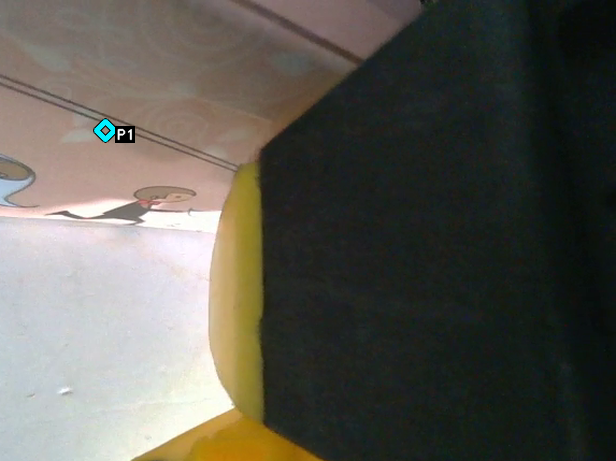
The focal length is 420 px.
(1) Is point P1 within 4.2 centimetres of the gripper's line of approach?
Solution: No.
